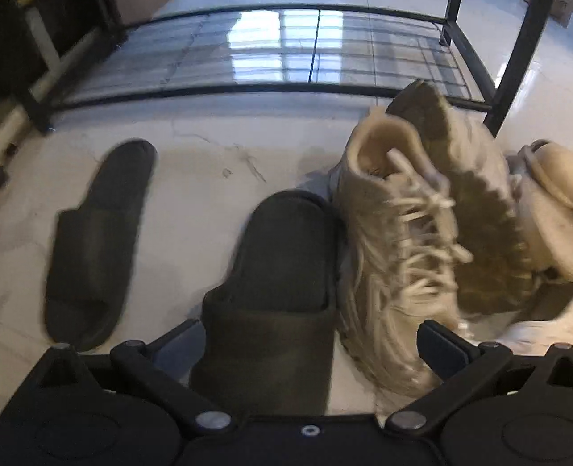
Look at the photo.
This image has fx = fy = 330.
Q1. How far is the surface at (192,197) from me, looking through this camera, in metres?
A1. The camera is 0.393 m from the surface at (192,197).

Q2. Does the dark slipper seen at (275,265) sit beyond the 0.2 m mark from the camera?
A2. yes

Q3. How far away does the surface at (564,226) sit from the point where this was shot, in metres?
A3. 0.261 m from the camera.

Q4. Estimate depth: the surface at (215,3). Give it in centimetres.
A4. Around 74.5 cm.

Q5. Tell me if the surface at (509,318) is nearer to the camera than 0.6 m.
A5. yes

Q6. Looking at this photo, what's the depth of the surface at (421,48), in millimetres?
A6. Close to 557 mm.

